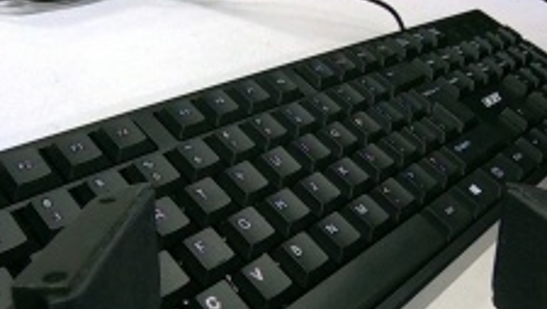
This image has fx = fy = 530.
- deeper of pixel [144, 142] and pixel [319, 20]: pixel [319, 20]
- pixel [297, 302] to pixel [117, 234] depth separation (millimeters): 91
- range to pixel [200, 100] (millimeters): 233
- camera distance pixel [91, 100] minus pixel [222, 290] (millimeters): 82
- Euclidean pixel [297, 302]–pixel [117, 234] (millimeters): 103
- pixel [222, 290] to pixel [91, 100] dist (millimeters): 127
